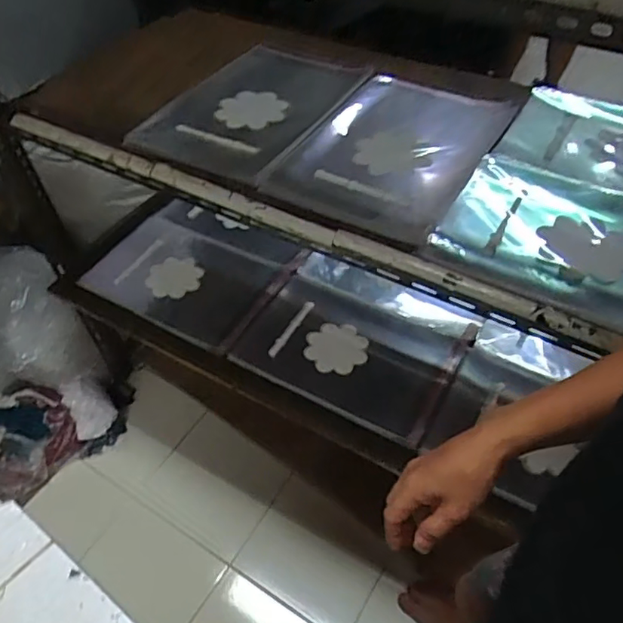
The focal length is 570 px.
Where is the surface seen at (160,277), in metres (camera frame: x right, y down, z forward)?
(-0.328, -0.073, 1.230)

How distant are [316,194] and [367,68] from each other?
16.27 inches

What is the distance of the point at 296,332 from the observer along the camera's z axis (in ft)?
3.723

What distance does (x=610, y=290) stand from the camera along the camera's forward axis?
26.45 inches

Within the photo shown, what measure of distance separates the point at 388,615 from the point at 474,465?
905 mm

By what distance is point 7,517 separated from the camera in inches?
21.80

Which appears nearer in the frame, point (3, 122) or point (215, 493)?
point (3, 122)

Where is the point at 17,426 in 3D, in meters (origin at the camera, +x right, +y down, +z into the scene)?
(-0.745, 0.292, 1.438)

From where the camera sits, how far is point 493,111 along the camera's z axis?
3.068 feet

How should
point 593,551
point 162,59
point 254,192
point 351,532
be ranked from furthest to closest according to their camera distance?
point 351,532 → point 162,59 → point 254,192 → point 593,551

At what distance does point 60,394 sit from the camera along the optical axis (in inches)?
59.11

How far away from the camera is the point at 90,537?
4.533 feet

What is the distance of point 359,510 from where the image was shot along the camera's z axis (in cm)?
131.5

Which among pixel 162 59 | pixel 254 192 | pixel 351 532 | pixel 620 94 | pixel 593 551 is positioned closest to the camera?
pixel 593 551

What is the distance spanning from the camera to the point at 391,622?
123.7 centimetres

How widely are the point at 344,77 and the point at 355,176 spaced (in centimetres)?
33.0

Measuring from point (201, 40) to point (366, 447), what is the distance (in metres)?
0.860

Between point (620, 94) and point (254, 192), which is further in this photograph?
point (620, 94)

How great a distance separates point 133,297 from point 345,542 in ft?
2.411

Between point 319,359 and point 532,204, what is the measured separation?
49.2cm

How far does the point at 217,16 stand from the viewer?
1.151 m

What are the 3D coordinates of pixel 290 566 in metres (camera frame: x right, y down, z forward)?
(-0.049, 0.582, 1.293)

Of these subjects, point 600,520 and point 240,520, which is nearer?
point 600,520
